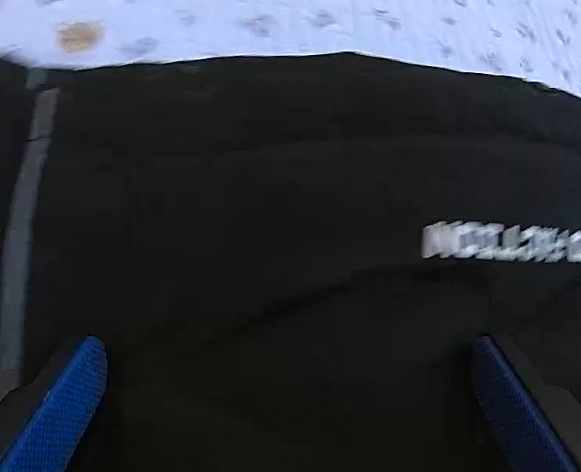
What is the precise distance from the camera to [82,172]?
0.147 metres

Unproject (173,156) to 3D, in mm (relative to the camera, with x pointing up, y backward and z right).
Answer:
(25, -149, -37)

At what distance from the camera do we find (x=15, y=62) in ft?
0.568

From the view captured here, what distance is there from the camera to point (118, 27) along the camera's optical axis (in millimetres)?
197

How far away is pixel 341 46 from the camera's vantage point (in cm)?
22.4

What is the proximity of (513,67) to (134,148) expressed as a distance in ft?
0.734

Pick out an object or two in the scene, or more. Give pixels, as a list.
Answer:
- black garment (262, 216)

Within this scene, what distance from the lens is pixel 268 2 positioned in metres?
0.223

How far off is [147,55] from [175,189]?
8.6cm

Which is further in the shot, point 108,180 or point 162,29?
point 162,29

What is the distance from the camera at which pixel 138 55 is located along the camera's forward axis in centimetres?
19.4

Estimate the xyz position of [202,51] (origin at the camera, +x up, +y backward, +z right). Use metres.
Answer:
(0.081, -0.203, -0.039)

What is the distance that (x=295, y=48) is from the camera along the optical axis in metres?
0.216

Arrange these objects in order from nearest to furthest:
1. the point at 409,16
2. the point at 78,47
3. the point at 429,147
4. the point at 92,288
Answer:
1. the point at 92,288
2. the point at 429,147
3. the point at 78,47
4. the point at 409,16

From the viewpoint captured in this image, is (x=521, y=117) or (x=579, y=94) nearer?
(x=521, y=117)

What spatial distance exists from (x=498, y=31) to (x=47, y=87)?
0.258m

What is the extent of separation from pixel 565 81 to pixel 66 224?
29.6 cm

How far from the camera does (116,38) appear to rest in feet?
0.638
